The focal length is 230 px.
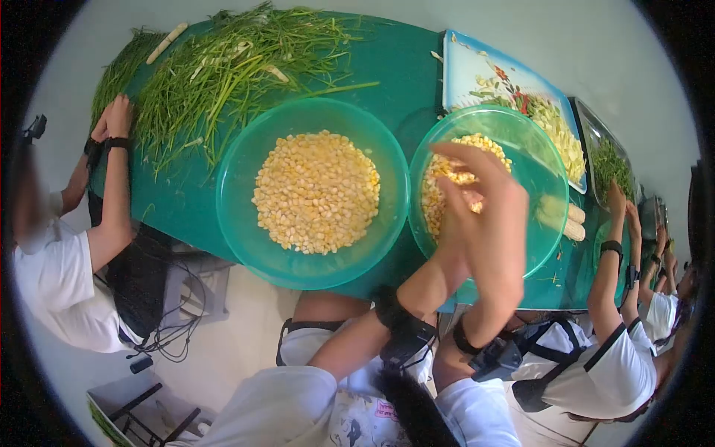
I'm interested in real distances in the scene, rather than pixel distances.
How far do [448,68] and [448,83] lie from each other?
4.1cm

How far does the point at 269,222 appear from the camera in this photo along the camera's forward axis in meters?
0.303

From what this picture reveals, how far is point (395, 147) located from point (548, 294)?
0.431m

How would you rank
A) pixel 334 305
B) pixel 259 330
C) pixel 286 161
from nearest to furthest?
1. pixel 286 161
2. pixel 334 305
3. pixel 259 330

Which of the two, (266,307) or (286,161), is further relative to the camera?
(266,307)

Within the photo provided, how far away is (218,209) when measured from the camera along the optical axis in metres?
0.242

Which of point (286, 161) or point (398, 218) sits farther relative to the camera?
point (286, 161)

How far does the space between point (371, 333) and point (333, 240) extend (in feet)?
0.434

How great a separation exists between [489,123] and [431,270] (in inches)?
12.30

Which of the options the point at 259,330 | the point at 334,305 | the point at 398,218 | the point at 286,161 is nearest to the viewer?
the point at 398,218

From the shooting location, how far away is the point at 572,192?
0.339 meters

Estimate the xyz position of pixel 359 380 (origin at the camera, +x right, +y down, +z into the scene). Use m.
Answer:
(0.001, 0.281, 0.322)

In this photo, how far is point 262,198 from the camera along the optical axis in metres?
0.303

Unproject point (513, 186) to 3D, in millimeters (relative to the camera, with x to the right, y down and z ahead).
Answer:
(113, -23, 138)

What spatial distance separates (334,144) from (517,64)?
56.6 cm

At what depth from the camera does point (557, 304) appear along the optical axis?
0.329 m

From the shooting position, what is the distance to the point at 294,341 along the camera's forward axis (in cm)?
39.9

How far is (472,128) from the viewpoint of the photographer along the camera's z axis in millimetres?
345

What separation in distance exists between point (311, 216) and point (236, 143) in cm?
14.1

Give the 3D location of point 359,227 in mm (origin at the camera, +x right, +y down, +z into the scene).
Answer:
(1, 13, 308)

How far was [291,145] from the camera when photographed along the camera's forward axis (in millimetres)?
310

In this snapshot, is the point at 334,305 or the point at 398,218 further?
the point at 334,305

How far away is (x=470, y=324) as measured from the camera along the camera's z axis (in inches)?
7.59
